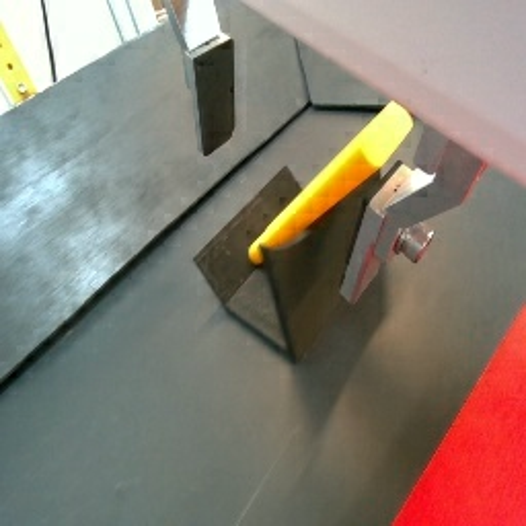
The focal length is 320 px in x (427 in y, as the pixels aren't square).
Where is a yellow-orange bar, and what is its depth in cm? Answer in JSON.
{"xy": [372, 146], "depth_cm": 15.2}
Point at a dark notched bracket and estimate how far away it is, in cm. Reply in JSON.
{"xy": [288, 301], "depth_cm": 19.9}
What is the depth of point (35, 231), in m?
0.34
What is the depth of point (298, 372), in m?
0.21
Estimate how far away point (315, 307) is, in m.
0.22
